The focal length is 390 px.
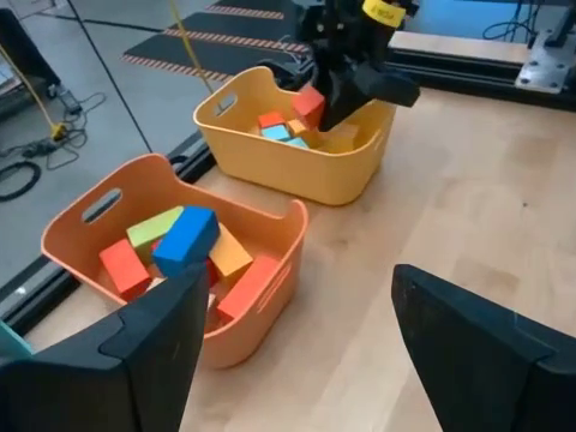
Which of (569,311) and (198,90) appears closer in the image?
(569,311)

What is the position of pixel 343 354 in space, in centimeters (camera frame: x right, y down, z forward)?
(4.2, 10.7, 30.1)

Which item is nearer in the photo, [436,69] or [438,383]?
[438,383]

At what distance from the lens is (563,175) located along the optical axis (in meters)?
0.42

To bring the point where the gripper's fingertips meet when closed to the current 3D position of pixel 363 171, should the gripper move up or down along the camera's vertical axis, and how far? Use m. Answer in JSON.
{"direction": "up", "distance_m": 0.064}

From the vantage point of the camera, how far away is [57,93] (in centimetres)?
282.9

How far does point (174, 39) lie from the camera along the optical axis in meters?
3.41

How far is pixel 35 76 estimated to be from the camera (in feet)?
8.94

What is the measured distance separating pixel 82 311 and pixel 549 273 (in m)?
0.41

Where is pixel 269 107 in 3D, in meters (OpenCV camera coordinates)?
(-0.026, -0.144, 0.516)

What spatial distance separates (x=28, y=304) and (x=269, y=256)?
0.23m

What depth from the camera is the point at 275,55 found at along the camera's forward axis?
9.457 ft

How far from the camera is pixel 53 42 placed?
12.168 ft

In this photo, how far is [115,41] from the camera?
3550mm

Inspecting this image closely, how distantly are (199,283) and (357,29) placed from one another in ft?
1.09

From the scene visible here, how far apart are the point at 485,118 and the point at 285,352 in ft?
1.29

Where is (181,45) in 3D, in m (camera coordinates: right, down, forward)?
(-0.916, -1.469, 3.289)

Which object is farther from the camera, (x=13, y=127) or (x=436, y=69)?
(x=13, y=127)

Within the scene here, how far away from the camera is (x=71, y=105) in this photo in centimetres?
266.9

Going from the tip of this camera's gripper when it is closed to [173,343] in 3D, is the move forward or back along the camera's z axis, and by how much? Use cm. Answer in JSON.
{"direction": "back", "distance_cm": 3.2}

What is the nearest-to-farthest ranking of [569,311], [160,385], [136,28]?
[160,385] → [569,311] → [136,28]

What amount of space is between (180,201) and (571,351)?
37.2 centimetres

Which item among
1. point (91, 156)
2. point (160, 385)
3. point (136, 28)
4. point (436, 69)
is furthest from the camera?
point (136, 28)

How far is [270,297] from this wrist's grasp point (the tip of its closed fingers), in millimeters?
177

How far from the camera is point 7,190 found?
2.02 meters

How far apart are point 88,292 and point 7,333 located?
0.09 m

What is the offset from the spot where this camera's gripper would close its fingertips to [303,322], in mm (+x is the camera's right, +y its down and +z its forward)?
(8, 68, 214)
